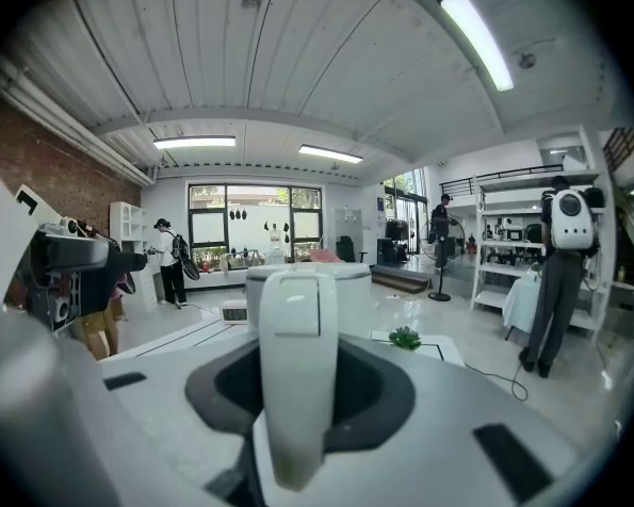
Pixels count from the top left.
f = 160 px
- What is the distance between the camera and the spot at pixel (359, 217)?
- approximately 4296 millimeters
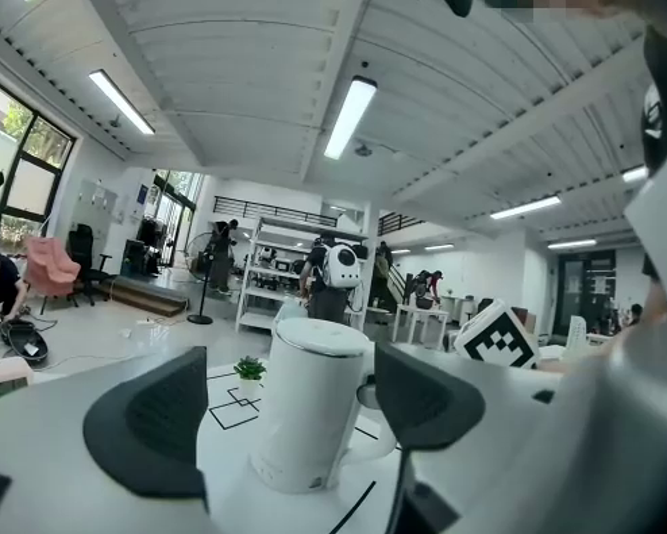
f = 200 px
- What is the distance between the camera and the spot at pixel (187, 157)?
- approximately 2831 millimeters
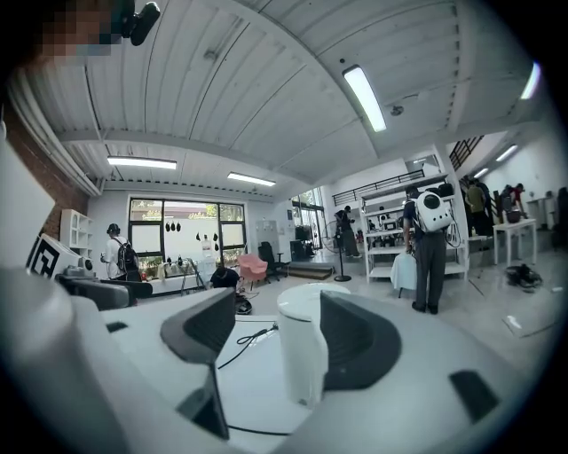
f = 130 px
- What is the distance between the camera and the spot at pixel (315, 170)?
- approximately 3406 millimeters
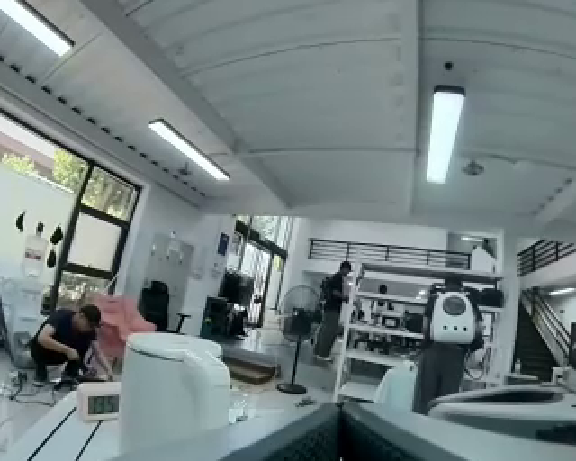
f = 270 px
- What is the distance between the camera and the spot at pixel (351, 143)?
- approximately 2811 millimeters
